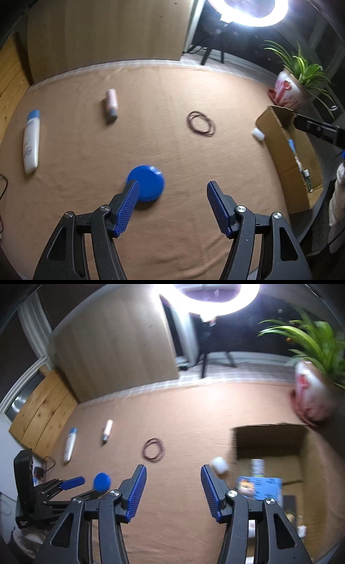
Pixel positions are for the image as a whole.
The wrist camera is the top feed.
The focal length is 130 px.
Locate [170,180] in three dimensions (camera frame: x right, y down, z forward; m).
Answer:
(-0.004, 0.048, 0.185)

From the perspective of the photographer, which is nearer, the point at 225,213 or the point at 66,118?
the point at 225,213

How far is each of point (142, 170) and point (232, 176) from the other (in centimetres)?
14.8

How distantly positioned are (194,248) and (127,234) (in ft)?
0.301

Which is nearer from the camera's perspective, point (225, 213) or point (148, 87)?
point (225, 213)

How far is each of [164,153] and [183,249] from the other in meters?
0.147

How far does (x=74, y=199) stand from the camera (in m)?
0.140

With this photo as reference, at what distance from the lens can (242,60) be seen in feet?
1.746

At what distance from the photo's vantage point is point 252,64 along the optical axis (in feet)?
1.813

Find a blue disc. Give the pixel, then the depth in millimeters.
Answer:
(146, 183), 164 millimeters

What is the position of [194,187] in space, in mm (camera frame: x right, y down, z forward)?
(31, 60, 187)

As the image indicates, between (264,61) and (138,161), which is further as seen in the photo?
(264,61)

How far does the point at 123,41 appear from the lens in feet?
0.911

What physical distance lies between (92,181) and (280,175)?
0.365 metres

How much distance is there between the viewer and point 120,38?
0.267m

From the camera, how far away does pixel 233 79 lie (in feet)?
1.274

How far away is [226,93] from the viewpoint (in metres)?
0.326

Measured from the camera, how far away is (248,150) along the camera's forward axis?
242 mm
